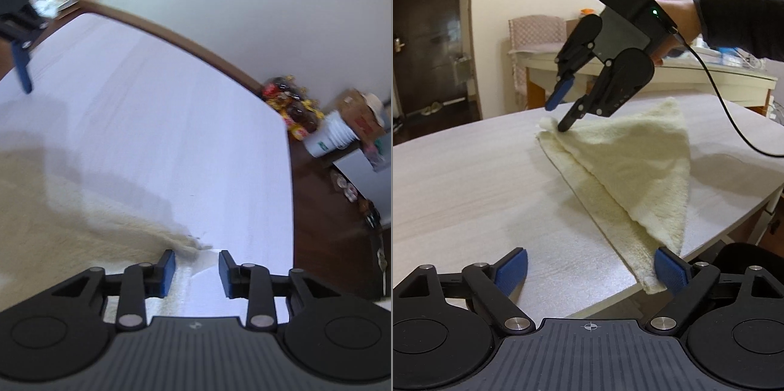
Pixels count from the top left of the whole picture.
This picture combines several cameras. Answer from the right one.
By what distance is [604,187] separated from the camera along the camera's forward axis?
235 mm

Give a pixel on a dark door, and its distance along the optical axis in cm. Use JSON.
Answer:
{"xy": [426, 39], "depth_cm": 213.6}

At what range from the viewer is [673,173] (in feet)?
0.814

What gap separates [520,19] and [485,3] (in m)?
0.320

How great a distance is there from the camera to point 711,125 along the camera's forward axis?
39.2 cm

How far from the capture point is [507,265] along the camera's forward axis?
4.84 inches

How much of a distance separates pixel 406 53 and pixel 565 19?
2259mm

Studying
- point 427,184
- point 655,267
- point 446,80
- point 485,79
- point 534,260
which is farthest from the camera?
point 446,80

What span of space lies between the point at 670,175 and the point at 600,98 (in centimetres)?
11.5

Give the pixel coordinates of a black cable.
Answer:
(738, 132)

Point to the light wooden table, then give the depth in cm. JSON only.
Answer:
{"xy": [456, 185], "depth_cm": 24.1}

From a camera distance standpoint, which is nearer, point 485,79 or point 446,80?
point 485,79

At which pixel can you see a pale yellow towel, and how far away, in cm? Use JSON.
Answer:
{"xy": [632, 169], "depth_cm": 25.6}

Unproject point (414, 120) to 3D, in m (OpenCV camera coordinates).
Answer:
(-2.159, -0.924, 2.416)

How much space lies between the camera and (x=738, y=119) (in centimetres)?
43.1

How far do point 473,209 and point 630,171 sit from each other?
0.524ft

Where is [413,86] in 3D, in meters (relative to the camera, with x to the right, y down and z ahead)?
(-2.281, -1.402, 2.392)

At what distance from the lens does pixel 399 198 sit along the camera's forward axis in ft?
0.723

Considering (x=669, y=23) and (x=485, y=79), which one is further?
(x=485, y=79)

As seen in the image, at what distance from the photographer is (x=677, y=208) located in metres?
0.207

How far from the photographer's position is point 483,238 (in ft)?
0.599
